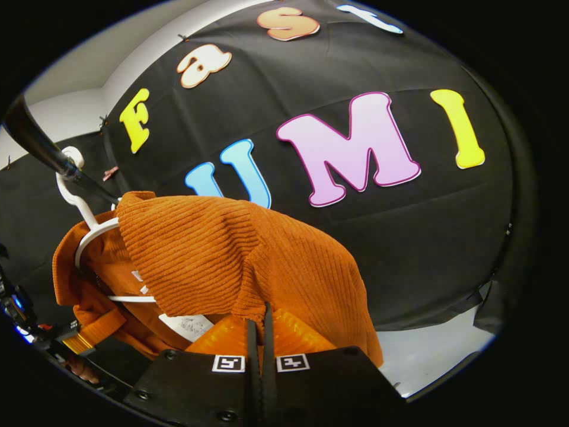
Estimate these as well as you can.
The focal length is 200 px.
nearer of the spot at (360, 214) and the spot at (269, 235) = spot at (269, 235)
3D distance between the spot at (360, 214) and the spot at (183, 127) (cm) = 71
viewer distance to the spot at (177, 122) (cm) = 56
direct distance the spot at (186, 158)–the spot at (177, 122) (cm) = 17
